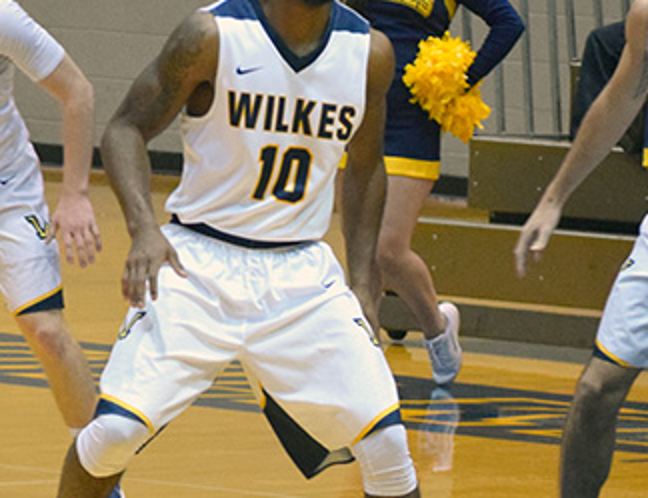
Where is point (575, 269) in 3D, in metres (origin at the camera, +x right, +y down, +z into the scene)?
(1.19, 0.10, 22.13)

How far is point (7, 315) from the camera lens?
22.9 m

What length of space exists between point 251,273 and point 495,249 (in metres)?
12.0

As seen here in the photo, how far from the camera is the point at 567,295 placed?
72.7 ft

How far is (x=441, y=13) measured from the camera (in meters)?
19.7

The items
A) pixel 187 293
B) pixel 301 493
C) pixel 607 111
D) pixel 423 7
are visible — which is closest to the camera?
pixel 187 293

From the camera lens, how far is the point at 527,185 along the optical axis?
2260cm

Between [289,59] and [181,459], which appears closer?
[289,59]

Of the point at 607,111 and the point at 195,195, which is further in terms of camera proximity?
the point at 607,111

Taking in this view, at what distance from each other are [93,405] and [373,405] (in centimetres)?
389

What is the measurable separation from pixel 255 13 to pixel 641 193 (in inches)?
458

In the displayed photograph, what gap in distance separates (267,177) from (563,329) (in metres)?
12.4

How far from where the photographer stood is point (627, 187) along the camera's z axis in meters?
22.1

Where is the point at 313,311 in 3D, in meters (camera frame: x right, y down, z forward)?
(-0.02, 0.14, 10.27)

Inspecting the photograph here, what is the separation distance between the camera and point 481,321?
75.8 ft

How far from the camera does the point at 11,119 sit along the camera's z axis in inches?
555

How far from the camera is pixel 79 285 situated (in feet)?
83.7

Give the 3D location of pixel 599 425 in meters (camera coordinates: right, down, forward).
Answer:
(0.72, 0.46, 12.23)

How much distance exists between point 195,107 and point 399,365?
1055 centimetres

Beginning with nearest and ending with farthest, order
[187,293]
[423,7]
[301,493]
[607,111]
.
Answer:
[187,293] < [607,111] < [301,493] < [423,7]

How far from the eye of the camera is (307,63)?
34.2 ft

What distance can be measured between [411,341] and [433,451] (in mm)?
6147

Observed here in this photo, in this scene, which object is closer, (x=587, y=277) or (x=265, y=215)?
(x=265, y=215)
